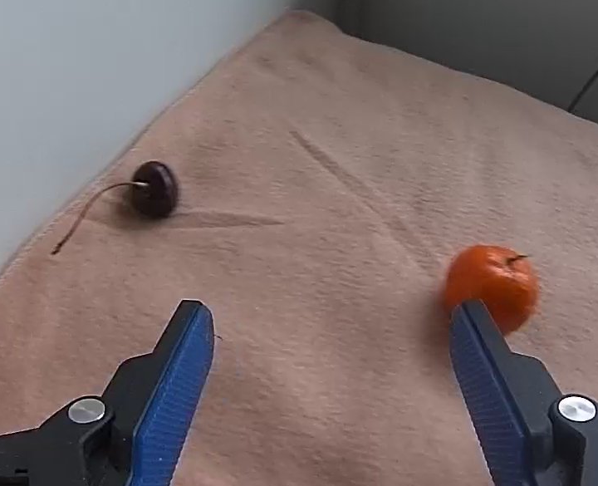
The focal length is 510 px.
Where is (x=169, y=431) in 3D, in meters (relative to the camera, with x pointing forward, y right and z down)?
(0.087, -0.024, 0.035)

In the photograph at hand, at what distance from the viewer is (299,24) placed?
35.8cm

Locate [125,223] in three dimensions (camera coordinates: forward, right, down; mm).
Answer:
(222, -78, -7)

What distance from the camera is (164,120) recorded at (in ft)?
0.85

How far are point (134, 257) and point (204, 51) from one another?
13.7 cm

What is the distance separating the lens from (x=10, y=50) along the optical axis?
0.14 meters

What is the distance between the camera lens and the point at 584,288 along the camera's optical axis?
22.7 centimetres

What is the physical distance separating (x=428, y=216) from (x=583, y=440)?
0.624 feet

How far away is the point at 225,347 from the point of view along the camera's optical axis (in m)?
0.19

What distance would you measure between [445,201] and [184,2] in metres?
0.17

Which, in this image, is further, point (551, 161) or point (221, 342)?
point (551, 161)

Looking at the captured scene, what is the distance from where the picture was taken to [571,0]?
1.240 feet

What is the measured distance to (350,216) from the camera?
0.24 metres

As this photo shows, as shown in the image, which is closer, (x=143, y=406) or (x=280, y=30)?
(x=143, y=406)

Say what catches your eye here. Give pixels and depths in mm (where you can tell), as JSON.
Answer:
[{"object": "dark cherry", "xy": [154, 189], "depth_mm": 220}, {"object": "small mandarin", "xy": [492, 288]}]

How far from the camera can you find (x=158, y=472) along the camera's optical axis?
0.08 m

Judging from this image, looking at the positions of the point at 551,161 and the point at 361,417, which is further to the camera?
the point at 551,161

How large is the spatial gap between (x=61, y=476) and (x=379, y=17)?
0.51m
